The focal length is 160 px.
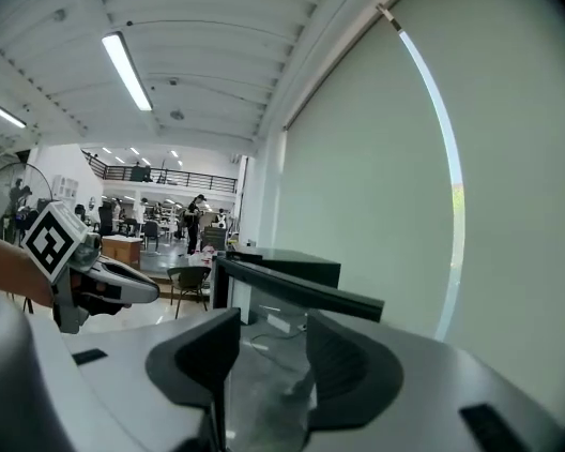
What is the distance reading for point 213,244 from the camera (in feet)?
10.498

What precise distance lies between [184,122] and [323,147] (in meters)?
2.608

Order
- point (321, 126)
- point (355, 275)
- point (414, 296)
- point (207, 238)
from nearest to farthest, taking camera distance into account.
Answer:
point (414, 296) → point (355, 275) → point (321, 126) → point (207, 238)

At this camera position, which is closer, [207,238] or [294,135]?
[294,135]

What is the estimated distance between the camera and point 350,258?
85.3 cm

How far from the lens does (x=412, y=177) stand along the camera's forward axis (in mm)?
550

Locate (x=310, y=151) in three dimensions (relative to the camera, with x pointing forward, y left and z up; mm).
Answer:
(1396, -261, 676)

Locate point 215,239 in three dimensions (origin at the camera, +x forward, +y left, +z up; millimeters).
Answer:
(3247, 1416, -280)

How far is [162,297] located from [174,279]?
2.278 feet

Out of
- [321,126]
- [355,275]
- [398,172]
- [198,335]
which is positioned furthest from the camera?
[321,126]

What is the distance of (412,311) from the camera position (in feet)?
1.589

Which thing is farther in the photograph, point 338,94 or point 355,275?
point 338,94

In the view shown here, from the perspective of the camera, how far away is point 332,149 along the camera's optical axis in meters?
1.097

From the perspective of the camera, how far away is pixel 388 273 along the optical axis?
0.620 m

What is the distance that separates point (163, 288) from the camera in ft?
6.646

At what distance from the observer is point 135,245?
215.0 cm

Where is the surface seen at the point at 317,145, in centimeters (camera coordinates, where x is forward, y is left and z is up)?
(130.0, -30.2, 69.2)

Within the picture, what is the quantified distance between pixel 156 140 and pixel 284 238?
3.012m

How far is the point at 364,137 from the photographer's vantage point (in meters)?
0.809

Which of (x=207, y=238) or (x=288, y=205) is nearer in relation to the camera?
(x=288, y=205)

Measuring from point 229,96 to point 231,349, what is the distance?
263.4cm

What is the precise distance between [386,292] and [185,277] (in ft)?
6.212

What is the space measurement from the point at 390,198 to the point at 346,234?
1.070 ft
